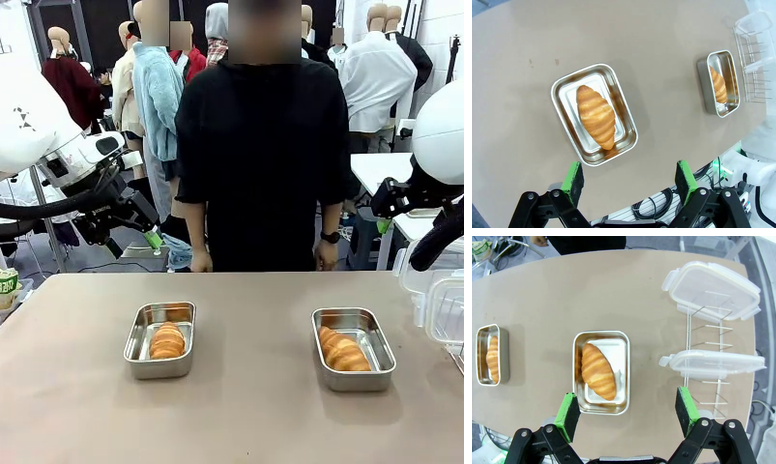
* **the croissant at column 599, row 371 observed depth (metres):** 0.382
* **the point at column 740, row 328 to the croissant at column 599, row 371 straight line (metres):** 0.385
* **the desk at column 543, row 293 to the lid at column 712, row 283 dist (metres):** 0.438
* **the lid at column 712, row 283 depth (metres):** 0.283
* **depth of the desk at column 543, row 293 (metres):** 0.449
* **Euclidean the point at column 551, row 431–the point at column 742, row 356 (metres):** 0.284
* **measured depth of the point at column 486, row 266 (metres):** 1.350
